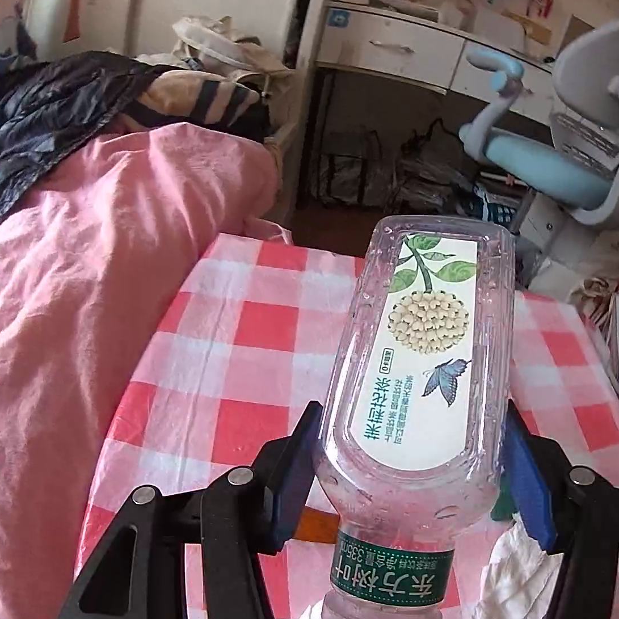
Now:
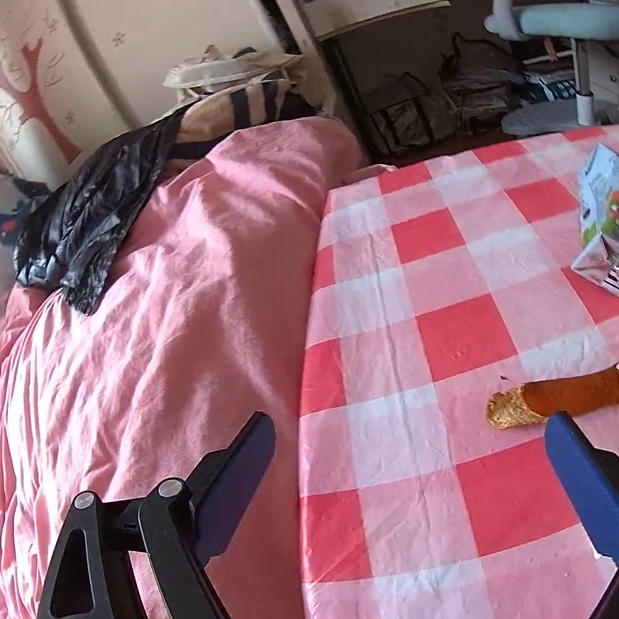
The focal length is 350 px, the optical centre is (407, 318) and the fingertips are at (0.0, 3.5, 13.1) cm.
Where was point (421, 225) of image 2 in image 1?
[268, 314]
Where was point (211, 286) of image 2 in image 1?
[81, 282]
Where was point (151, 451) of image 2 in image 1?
out of view
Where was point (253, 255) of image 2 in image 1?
[127, 268]
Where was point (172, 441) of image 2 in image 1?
[8, 408]
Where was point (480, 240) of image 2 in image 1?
[307, 355]
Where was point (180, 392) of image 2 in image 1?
[26, 369]
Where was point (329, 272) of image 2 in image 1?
[176, 319]
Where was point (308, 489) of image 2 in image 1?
[94, 500]
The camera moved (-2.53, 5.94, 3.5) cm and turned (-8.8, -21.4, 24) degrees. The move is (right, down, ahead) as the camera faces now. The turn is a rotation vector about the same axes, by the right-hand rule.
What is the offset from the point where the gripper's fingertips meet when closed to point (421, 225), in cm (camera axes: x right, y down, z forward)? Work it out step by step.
Same point in image 1: (268, 314)
Lens distortion: too large to triangulate
Depth: about 31.0 cm
Right of the camera: about 1.3 cm
Down from the camera: about -8.5 cm
Offset = (right, down, depth) - fingertips = (1.3, -8.5, 31.0) - (0.0, 3.5, 13.1) = (1.3, -12.0, 17.9) cm
Between the fingers? no
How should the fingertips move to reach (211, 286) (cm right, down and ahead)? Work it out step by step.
Same point in image 1: (81, 282)
Lens distortion: too large to triangulate
Depth: about 26.7 cm
Right of the camera: about -16.9 cm
Down from the camera: about -2.8 cm
Offset = (right, down, depth) - fingertips = (-16.9, -2.8, 26.7) - (0.0, 3.5, 13.1) = (-16.9, -6.3, 13.6) cm
Between the fingers? no
